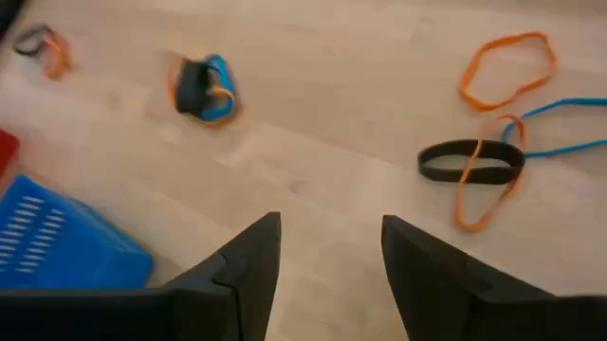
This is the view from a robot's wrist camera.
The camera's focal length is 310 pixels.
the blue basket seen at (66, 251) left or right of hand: left
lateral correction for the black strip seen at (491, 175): right
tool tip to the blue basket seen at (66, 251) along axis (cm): 16.2
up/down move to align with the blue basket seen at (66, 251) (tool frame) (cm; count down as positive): 12.5
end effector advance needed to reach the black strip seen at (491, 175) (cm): 8.3
